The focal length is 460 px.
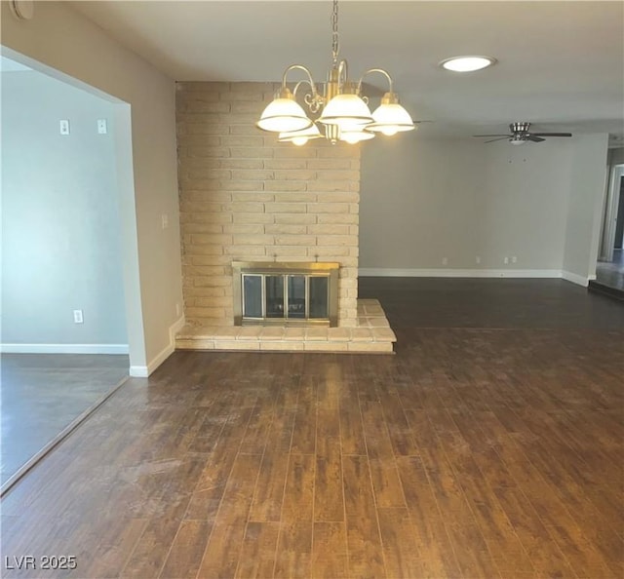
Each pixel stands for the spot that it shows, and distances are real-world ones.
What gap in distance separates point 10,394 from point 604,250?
34.6 feet

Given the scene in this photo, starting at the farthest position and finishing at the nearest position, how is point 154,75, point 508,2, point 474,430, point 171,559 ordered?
point 154,75
point 474,430
point 508,2
point 171,559

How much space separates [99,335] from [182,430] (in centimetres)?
181

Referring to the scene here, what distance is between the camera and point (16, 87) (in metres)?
3.80

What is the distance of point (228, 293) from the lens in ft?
15.2

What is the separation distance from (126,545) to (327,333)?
276cm

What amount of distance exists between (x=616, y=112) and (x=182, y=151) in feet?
16.0

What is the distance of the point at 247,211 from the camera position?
176 inches

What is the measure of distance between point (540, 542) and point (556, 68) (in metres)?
3.32

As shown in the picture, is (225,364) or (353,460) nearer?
(353,460)

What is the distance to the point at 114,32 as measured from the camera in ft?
9.43

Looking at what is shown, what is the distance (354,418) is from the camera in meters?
3.00

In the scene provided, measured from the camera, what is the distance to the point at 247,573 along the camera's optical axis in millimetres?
1753

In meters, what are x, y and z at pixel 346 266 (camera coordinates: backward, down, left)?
(-4.57, -0.23, -0.34)

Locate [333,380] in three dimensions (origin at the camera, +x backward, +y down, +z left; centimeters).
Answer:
(-365, 72, -17)

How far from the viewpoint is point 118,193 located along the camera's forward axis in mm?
3432

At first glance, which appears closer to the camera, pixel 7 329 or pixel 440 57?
pixel 440 57

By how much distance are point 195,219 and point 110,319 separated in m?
1.20

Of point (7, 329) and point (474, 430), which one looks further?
point (7, 329)

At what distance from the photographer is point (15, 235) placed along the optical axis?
157 inches

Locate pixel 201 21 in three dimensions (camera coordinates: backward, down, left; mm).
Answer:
(-2664, -1535, 635)

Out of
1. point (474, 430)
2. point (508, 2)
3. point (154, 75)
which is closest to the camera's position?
point (508, 2)

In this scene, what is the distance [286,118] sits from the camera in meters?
1.87
